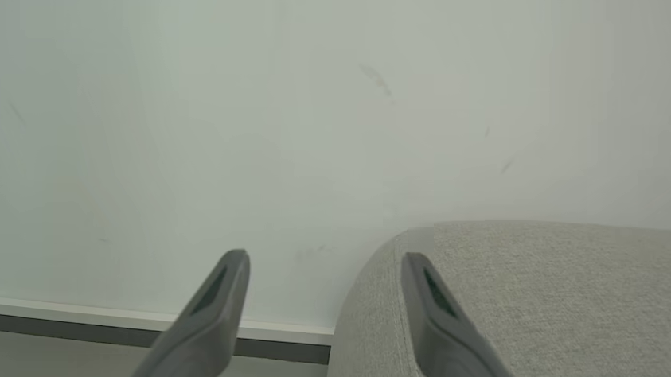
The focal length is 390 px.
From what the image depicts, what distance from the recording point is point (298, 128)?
1.514 feet

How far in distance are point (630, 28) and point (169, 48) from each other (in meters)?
0.48

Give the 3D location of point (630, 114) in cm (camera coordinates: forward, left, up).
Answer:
(43.8, -32.6, 8.3)

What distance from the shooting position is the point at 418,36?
16.57 inches

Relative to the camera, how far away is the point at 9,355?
546mm

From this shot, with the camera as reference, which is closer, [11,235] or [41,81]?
[41,81]

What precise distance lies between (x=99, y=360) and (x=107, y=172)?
30.3 cm

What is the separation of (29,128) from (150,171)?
15.4 centimetres

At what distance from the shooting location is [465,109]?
445mm

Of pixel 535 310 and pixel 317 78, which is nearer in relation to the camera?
pixel 535 310

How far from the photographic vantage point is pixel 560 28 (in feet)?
1.35

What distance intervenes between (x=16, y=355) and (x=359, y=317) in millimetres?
596

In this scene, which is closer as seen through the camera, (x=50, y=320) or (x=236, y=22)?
(x=236, y=22)

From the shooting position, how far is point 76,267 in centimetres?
55.1

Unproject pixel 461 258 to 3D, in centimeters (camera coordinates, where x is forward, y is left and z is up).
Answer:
(27.9, -9.0, -5.0)

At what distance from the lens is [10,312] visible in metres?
0.58

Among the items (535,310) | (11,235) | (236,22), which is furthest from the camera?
(11,235)

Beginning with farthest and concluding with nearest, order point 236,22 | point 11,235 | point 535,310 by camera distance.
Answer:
point 11,235 → point 236,22 → point 535,310

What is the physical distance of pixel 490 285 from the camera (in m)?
0.24

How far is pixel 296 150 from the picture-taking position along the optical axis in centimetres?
47.2

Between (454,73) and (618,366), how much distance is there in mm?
330

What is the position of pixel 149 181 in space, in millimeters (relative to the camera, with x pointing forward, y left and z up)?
(495, 241, 9)

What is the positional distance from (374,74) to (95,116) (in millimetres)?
332
